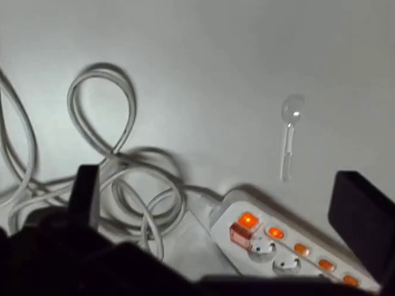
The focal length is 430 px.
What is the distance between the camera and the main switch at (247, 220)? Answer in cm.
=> 59.3 centimeters from the camera.
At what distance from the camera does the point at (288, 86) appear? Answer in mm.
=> It's 569 millimeters away.
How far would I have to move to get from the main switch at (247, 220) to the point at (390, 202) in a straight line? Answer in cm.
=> About 45.8 centimeters.
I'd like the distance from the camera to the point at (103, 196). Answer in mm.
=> Somewhere near 601 millimeters.
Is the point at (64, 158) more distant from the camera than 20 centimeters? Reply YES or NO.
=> YES
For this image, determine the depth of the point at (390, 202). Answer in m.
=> Close to 0.141 meters.
